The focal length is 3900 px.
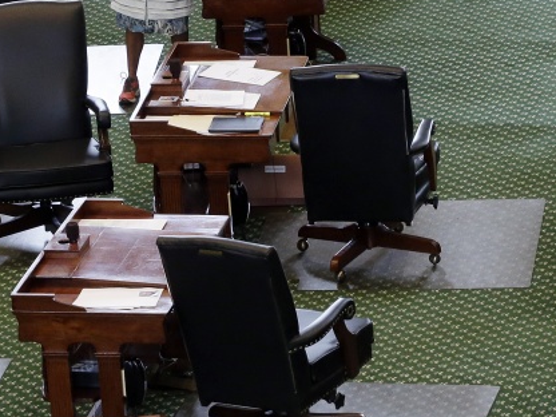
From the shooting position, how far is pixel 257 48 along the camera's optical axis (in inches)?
832

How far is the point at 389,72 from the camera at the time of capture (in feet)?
53.2

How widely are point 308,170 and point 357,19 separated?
589 centimetres

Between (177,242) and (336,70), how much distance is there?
2.68m

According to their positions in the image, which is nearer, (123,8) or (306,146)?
(306,146)

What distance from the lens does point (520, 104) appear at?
20485mm

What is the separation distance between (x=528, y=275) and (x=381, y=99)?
4.62ft

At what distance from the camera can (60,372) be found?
14.6m

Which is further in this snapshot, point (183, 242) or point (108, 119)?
point (108, 119)

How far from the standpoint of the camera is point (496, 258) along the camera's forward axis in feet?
57.8

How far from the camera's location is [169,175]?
17.3 meters

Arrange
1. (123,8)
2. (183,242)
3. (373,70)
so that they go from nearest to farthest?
(183,242) → (373,70) → (123,8)

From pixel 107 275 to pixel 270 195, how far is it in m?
3.85

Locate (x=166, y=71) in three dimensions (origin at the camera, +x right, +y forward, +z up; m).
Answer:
(-0.52, 18.07, 0.63)

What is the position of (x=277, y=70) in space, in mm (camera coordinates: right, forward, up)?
(-3, 18202, 645)

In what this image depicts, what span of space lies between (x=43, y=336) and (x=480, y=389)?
2.14 meters

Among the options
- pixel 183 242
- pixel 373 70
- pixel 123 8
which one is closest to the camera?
pixel 183 242

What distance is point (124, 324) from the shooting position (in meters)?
14.3

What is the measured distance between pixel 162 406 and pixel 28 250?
107 inches

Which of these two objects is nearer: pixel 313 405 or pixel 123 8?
pixel 313 405

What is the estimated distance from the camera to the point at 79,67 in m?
18.1

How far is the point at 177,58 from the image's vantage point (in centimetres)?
1843

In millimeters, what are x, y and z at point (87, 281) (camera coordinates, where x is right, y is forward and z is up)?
(-713, 14659, -273)
